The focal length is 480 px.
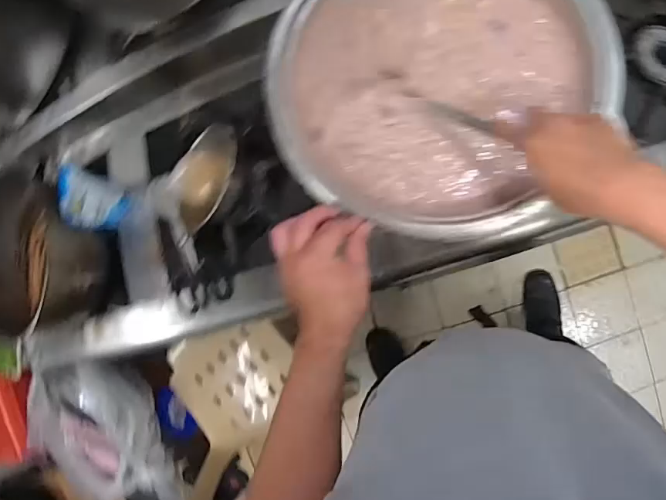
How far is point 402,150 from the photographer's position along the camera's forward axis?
1.883 ft

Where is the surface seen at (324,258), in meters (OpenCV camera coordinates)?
(-0.009, 0.008, 0.488)

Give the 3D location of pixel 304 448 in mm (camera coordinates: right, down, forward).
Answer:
(-38, 202, 461)

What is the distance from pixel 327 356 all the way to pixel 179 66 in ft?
2.124

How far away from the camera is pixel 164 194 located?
2.415 feet

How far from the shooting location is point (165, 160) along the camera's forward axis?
86.3 centimetres

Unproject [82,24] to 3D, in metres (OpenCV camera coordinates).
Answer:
(-0.535, -0.420, 0.783)

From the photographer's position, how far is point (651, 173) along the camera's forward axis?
0.996 ft

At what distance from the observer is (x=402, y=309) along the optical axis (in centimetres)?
159.9

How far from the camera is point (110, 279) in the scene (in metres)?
0.857

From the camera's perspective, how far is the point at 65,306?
2.601 ft

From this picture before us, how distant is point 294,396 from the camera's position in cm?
48.2

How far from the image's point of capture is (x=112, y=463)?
1.253 m
